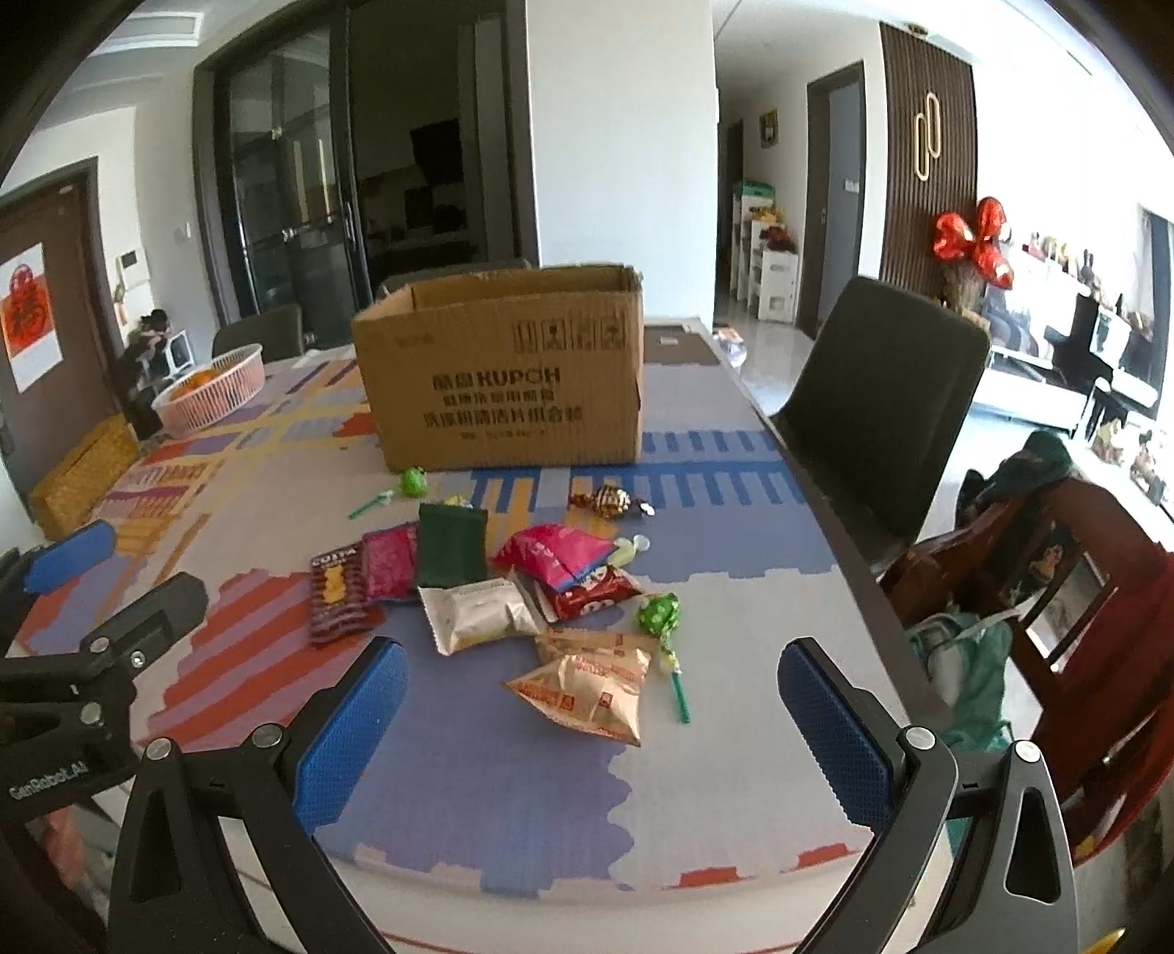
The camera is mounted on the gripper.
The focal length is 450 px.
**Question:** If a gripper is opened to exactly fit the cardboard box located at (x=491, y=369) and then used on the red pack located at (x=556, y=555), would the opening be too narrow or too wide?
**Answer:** too wide

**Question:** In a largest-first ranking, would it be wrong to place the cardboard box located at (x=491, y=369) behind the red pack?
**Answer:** yes

